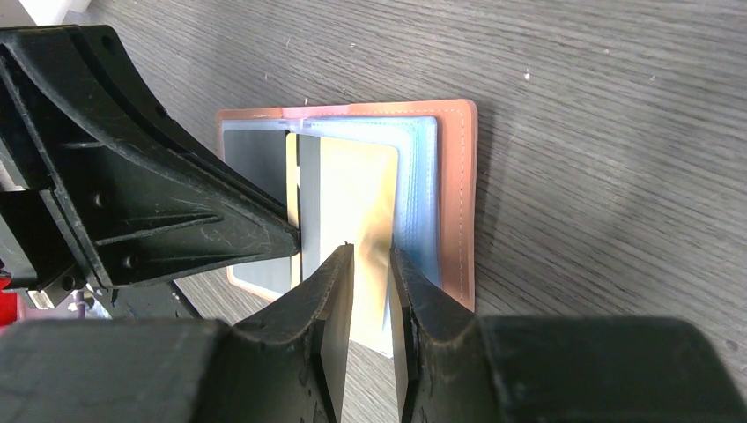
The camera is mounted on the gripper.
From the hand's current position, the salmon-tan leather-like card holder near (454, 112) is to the right.
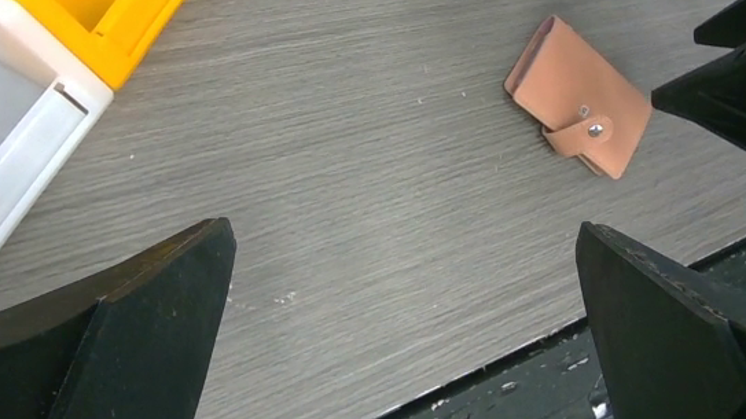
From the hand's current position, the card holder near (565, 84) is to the right.
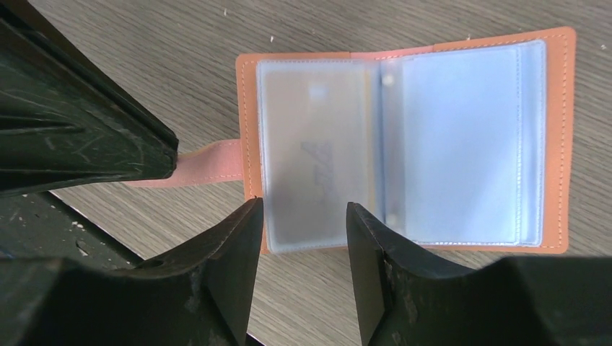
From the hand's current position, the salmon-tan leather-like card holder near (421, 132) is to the right.
